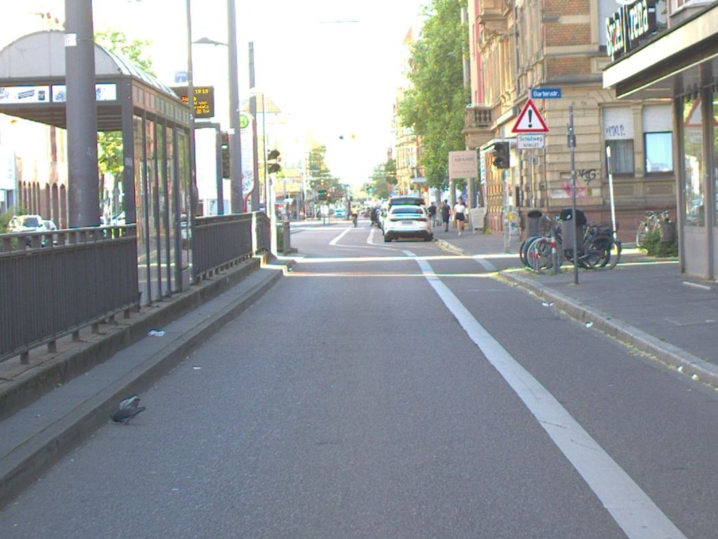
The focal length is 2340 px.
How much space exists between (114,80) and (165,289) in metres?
2.68

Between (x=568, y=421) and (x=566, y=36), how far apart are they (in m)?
52.9

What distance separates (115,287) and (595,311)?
11.4m

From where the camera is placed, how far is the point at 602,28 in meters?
68.0

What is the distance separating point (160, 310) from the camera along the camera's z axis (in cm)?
2541

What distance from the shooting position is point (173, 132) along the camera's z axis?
27.9m

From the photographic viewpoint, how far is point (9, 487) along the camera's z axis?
11.6 metres

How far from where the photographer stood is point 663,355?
23.1m

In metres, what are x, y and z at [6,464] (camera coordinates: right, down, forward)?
(-1.88, 1.03, 12.47)

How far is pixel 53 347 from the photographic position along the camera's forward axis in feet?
57.4

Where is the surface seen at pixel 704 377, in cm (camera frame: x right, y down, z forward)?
(294, 91, 1988)

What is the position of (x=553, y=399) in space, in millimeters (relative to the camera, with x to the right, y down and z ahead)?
(1475, 986, 17777)

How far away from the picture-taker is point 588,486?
12493 mm

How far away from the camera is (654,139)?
67.9 metres

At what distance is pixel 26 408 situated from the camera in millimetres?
15259
